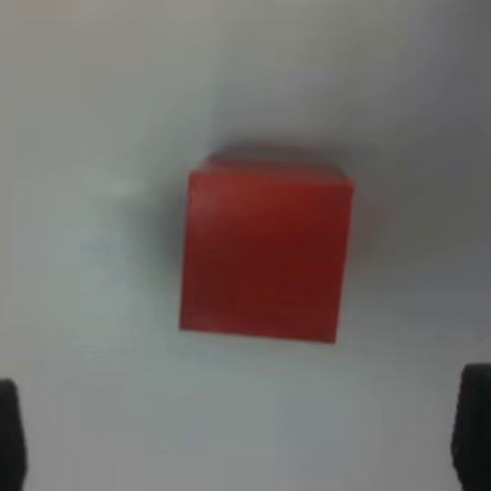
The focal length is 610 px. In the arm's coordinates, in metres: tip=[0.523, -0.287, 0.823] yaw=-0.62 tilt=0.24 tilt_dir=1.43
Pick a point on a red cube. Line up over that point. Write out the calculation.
Red cube: pixel (262, 257)
Going straight down, the gripper lands at: (241, 343)
Gap right in the picture ≈ 0.005 m
Gap up in the picture ≈ 0.022 m
Picture right, in the arm's axes = (cos(yaw), sin(yaw)) = (cos(-0.62), sin(-0.62)) = (0.814, -0.581)
Picture up, in the arm's axes = (-sin(yaw), cos(yaw)) = (0.581, 0.814)
Move = gap right * picture right + gap up * picture up = 0.005 * (0.814, -0.581) + 0.022 * (0.581, 0.814) = (0.017, 0.015) m
Goal = tip + move = (0.523, -0.287) + (0.017, 0.015) = (0.540, -0.272) m
Distance to move = sqrt(0.017^2 + 0.015^2) = 0.023 m
Lined up before moving (within 0.02 m)? 0.023 >= 0.02, so no
